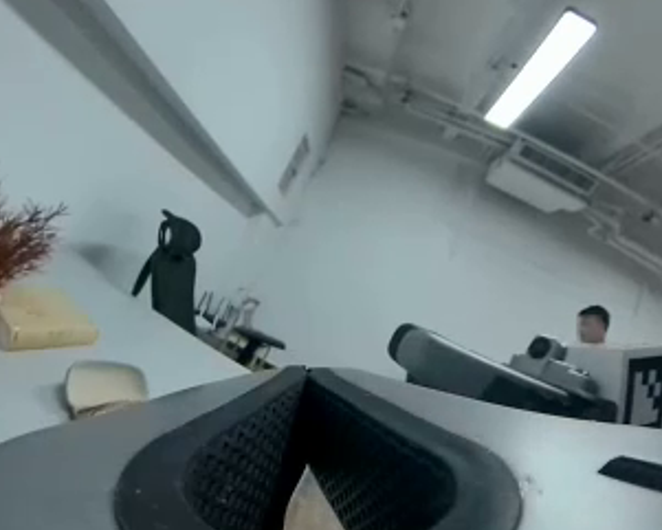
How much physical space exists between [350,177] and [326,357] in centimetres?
195.9

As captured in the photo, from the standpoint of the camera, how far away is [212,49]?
1112 mm

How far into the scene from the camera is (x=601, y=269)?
3490mm

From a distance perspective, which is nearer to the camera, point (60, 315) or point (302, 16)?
point (60, 315)

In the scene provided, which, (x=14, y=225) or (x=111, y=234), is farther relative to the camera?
(x=111, y=234)

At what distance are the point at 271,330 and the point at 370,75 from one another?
2.792m

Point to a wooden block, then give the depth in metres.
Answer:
(47, 317), 0.509 metres

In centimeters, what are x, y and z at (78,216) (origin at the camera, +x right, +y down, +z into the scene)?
(-98.7, -15.9, 108.5)

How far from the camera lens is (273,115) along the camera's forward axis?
1.974 meters

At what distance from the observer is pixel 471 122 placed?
3.032 metres

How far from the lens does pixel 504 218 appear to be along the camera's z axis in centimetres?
354.6

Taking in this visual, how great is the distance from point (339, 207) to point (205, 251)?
1.680 metres

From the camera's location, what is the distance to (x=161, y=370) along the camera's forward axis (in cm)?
71.7

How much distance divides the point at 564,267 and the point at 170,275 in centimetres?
401.3

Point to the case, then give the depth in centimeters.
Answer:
[106,388], 46.1 centimeters

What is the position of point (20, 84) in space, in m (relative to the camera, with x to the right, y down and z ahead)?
(-0.855, -0.466, 0.604)

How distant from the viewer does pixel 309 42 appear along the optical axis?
1901 millimetres

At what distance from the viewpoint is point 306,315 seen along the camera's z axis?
11.572ft

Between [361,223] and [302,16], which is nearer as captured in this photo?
[302,16]
